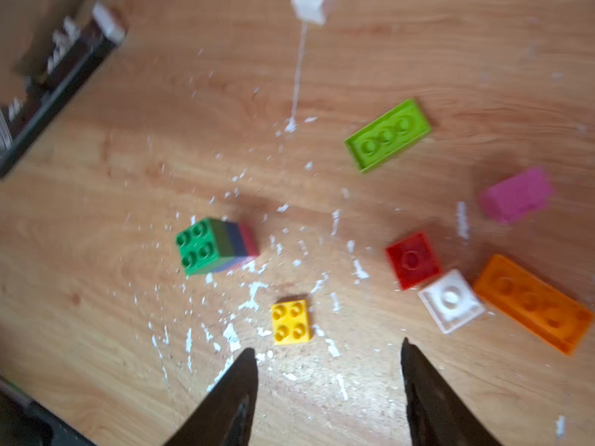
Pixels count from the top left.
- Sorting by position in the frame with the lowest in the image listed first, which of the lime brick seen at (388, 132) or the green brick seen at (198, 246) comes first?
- the green brick
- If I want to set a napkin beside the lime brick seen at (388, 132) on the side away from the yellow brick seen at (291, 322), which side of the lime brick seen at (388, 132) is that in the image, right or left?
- right
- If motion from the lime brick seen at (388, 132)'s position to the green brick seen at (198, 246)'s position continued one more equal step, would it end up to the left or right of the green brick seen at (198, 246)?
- left
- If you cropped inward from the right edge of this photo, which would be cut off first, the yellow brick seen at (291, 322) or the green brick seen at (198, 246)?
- the yellow brick
